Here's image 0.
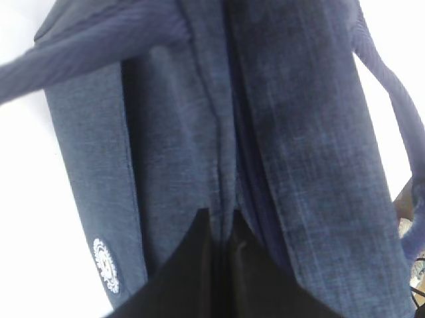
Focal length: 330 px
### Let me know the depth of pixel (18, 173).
10.6 in

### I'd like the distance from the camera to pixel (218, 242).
3.9 in

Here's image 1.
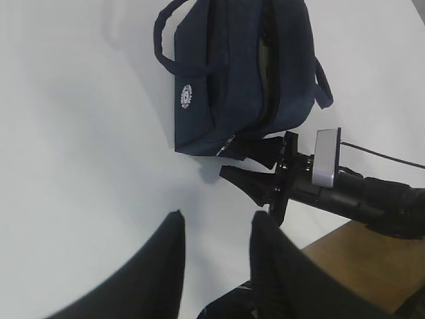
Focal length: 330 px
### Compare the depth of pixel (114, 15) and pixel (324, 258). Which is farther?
pixel (324, 258)

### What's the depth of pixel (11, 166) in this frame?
16.8 in

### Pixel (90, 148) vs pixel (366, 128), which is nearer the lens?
pixel (90, 148)

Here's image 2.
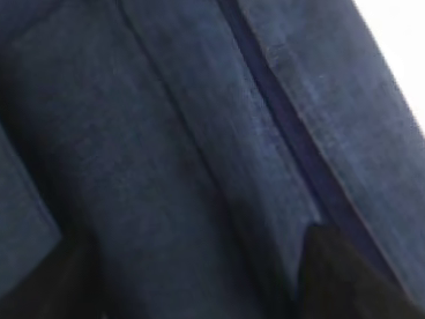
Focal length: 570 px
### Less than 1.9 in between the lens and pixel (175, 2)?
no

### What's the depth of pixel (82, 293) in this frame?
3.9 in

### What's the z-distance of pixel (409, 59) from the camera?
19.9 in

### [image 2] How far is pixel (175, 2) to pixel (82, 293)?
2.3 in

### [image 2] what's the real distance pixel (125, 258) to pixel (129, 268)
0.1 in

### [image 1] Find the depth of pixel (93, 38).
18.8 in

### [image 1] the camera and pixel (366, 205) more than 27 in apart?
no

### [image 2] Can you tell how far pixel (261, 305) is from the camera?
4.5 in

